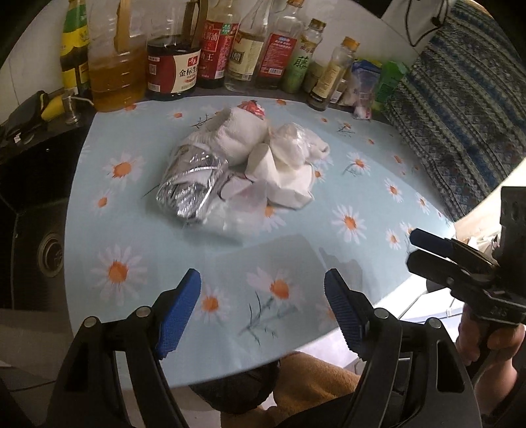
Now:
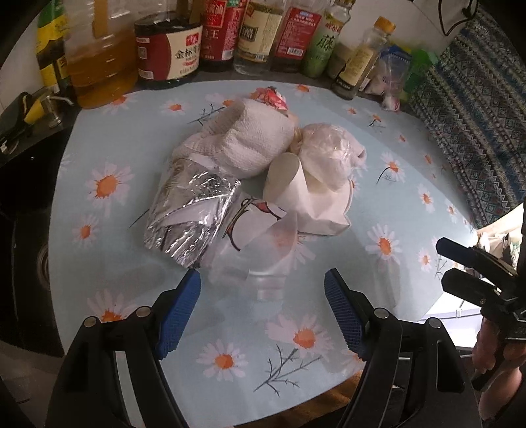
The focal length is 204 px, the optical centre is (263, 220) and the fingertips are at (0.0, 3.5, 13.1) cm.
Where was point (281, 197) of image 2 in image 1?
[255, 170]
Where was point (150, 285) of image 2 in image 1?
[155, 239]
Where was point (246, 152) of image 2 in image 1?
[231, 142]
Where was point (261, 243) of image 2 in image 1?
[241, 201]
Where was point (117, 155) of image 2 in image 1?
[131, 148]
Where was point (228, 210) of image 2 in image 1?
[218, 179]
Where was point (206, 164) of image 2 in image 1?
[204, 148]
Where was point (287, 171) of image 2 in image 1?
[260, 154]
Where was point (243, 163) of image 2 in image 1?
[229, 150]
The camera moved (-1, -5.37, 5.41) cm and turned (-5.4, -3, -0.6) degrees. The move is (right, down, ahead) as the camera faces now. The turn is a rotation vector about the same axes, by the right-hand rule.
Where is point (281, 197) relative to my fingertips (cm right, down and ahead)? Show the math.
In image 1: (255, 170)
Lens distortion: small
Corrected for the turn = (255, 170) rotated by (5.4, 3, 0.6) degrees = (266, 149)
Disparity in y = 149 − 197 = -48 px
Pixels from centre = 149 − 220 = -71 px
Depth = (focal length × move down − pixels from centre × move ahead) ÷ disparity = (204 × (-5.37) − (-71) × 5.41) ÷ (-48) = (-1095.48 − (-384.11)) ÷ (-48) = -711.37 ÷ (-48) = 14.8 cm
Right of the camera = (x − centre x) × depth ÷ focal length = (281 − 263) × 14.8 ÷ 204 = 1.3 cm
Down from the camera = (y − centre y) × depth ÷ focal length = (197 − 220) × 14.8 ÷ 204 = -1.7 cm
Offset = (right, down, depth) − fingertips = (1.3, -1.7, 14.8) − (0.0, 3.5, 13.1) = (1.3, -5.2, 1.7) cm
Would closing now pinch that exact spot? no
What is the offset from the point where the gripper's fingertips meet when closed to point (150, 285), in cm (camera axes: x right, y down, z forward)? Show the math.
In image 1: (155, 239)
Lens distortion: too large to triangulate
Estimated depth ≈ 14.6 cm
Right of the camera ≈ -9.6 cm
Down from the camera ≈ 5.5 cm
Offset = (right, down, depth) − fingertips = (-9.6, 5.5, 14.6) − (0.0, 3.5, 13.1) = (-9.6, 2.0, 1.5) cm
Would closing now pinch that exact spot? no
